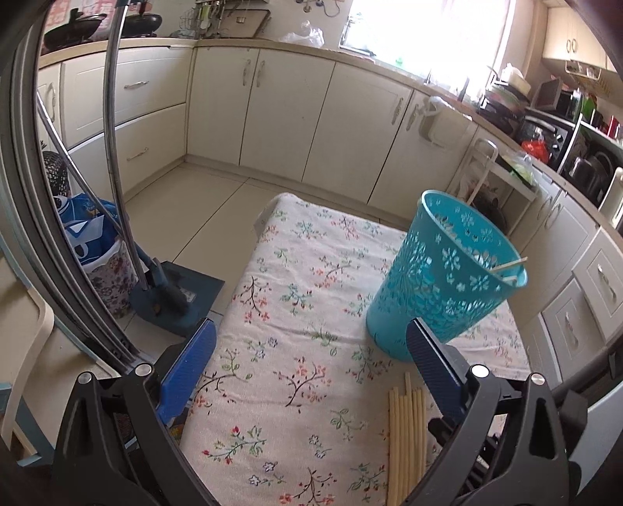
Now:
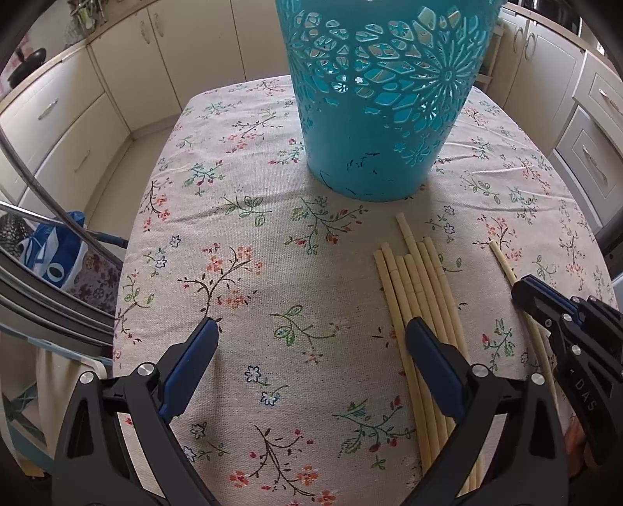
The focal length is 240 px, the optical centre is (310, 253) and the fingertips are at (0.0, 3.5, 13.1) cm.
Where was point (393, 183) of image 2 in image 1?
[413, 355]
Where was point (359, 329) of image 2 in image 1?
[373, 428]
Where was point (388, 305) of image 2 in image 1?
[390, 419]
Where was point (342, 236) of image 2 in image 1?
[376, 377]
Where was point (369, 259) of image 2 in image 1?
[386, 393]
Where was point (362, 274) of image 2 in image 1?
[381, 401]
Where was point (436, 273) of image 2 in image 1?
[417, 409]
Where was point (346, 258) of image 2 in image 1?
[375, 389]
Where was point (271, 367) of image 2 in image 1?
[325, 438]
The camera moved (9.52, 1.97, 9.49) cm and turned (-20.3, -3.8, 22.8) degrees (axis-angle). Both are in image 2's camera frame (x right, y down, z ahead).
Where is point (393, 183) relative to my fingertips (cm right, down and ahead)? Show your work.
In image 1: (413, 355)
Lens distortion: too large to triangulate
Depth by eye ≈ 14.4 cm
Right of the camera ≈ 5.4 cm
Down from the camera ≈ -4.5 cm
From the fingertips = (right, down, depth) − fingertips = (5.4, -4.5, 14.4) − (0.0, 3.5, 13.1) = (5.4, -8.0, 1.3) cm
Between the fingers? no
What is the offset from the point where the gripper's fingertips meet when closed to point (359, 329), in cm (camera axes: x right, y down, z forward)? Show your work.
In image 1: (373, 428)
Lens distortion: too large to triangulate
Depth by eye ≈ 12.1 cm
Right of the camera ≈ 2.6 cm
Down from the camera ≈ 4.1 cm
From the fingertips = (right, down, depth) − fingertips = (2.6, 4.1, 12.1) − (0.0, 3.5, 13.1) = (2.6, 0.6, -1.0) cm
Between the fingers? maybe
